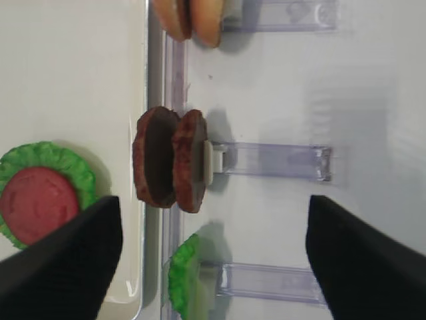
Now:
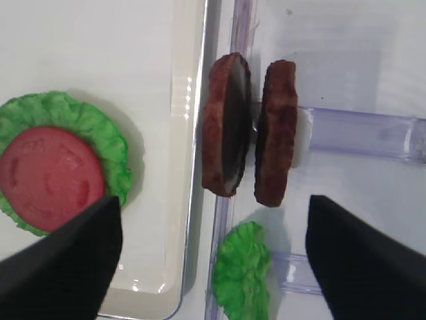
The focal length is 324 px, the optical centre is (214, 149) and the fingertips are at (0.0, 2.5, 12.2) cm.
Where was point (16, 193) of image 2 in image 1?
[13, 218]
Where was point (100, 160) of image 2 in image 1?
[75, 190]
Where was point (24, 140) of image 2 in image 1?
[20, 177]
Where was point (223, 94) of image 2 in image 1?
[144, 132]
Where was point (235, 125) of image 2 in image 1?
[161, 155]
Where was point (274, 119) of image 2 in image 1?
[176, 146]
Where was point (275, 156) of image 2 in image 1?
[178, 171]
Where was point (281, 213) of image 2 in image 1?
[220, 228]
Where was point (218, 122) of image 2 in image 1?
[141, 150]
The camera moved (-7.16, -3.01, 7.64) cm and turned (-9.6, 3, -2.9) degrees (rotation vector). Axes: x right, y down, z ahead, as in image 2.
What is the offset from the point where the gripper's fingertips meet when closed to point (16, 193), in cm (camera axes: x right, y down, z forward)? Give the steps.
Match in image 1: (13, 218)
Lens distortion: small
With the camera's turn undone = (13, 218) rotated by (9.6, -3, 2.9) degrees = (-9, 153)
Parallax in y = 153 − 193 = -40 px
Pixels from centre = 153 − 149 = 4 px
Depth = (focal length × move down − pixels from centre × move ahead) ÷ parallax = (324 × (-3.01) − 4 × 7.64) ÷ (-40) = (-975.24 − 30.56) ÷ (-40) = -1005.8 ÷ (-40) = 25.1 cm
Right of the camera ≈ -15.1 cm
Down from the camera ≈ 3.4 cm
From the fingertips = (right, down, depth) − fingertips = (-15.1, 3.4, 25.1) − (0.0, 2.5, 12.2) = (-15.1, 0.9, 12.9) cm
Between the fingers? no
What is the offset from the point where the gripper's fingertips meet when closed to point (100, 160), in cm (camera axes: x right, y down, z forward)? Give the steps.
Match in image 1: (75, 190)
Lens distortion: small
With the camera's turn undone = (75, 190) rotated by (9.6, -3, 2.9) degrees = (55, 128)
Parallax in x = 55 − 100 = -45 px
Pixels from centre = 55 − 214 = -159 px
Depth = (focal length × move right − pixels from centre × move ahead) ÷ parallax = (324 × (-7.16) − (-159) × 7.64) ÷ (-45) = (-2319.84 − (-1214.76)) ÷ (-45) = -1105.08 ÷ (-45) = 24.6 cm
Right of the camera = (x − centre x) × depth ÷ focal length = (100 − 214) × 24.6 ÷ 324 = -8.7 cm
Down from the camera = (y − centre y) × depth ÷ focal length = (160 − 149) × 24.6 ÷ 324 = 0.8 cm
From the fingertips = (right, down, depth) − fingertips = (-8.7, 0.8, 24.6) − (0.0, 2.5, 12.2) = (-8.7, -1.7, 12.4) cm
Between the fingers? no
